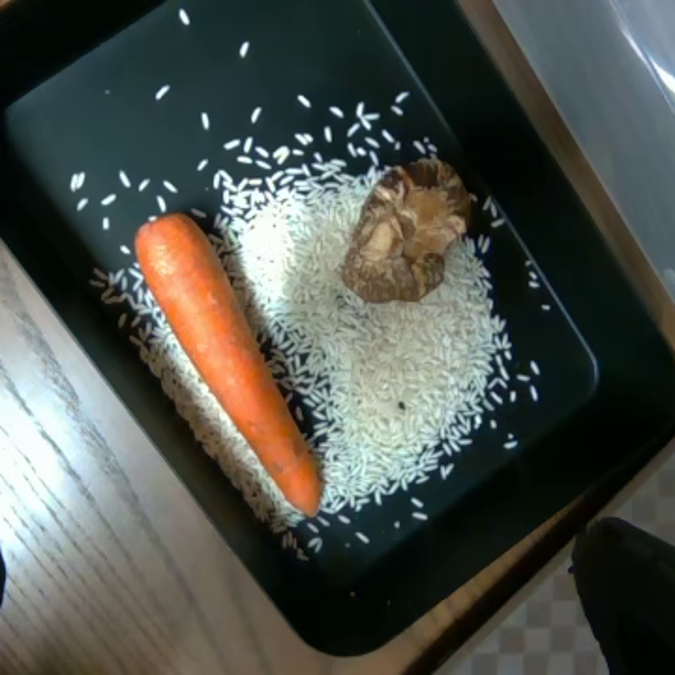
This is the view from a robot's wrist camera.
1. Splitting the image down the middle, would the left piece hold more or less of the black tray at (38, 109) than the right piece?
more
2. Does moving the carrot to the image centre require decreasing its x-coordinate?
no
3. To close up the packing gap between the gripper and the carrot, which direction should the carrot be pushed, as seen from the camera, left or right?
right
